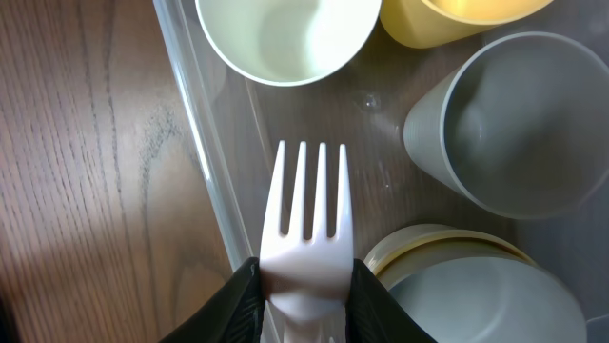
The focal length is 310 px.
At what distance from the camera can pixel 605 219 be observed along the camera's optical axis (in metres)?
0.224

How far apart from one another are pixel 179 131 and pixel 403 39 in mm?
163

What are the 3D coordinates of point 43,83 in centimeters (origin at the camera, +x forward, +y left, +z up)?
(21.9, 18.5, 6.2)

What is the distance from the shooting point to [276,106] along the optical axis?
0.711 ft

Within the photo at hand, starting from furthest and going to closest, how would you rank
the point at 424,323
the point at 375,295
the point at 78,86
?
the point at 78,86 > the point at 424,323 > the point at 375,295

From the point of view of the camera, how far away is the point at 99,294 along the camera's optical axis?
0.242 metres

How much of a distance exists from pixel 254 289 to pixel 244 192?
0.147 metres

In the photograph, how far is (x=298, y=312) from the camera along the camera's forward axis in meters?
0.084

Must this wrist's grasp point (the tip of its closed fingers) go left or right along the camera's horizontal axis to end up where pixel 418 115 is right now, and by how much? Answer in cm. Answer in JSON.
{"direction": "right", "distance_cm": 6.7}

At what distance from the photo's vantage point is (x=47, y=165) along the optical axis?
0.227 m

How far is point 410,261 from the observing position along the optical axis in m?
0.175

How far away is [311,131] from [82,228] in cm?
18.9

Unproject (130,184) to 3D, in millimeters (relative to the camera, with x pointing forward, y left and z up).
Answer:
(228, 127, -10)

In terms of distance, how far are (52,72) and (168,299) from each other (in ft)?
0.614

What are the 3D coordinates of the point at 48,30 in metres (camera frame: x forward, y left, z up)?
(0.213, 0.177, 0.097)

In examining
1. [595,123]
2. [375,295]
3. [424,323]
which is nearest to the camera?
[375,295]

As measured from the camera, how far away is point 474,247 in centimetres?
17.7

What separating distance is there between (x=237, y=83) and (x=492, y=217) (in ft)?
0.685

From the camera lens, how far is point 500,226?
0.742 feet

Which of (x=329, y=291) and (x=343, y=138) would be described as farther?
(x=343, y=138)

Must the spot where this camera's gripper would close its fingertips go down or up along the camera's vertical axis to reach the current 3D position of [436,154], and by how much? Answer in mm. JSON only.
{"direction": "up", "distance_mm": 42}

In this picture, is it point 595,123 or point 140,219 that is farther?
point 140,219

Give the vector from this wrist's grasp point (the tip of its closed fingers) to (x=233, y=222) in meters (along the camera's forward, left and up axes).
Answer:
(0.135, 0.050, -0.004)

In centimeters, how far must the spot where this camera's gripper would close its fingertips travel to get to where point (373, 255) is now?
13.1

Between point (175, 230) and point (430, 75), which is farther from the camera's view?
point (175, 230)

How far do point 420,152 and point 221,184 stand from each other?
0.138m

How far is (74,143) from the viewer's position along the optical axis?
0.737ft
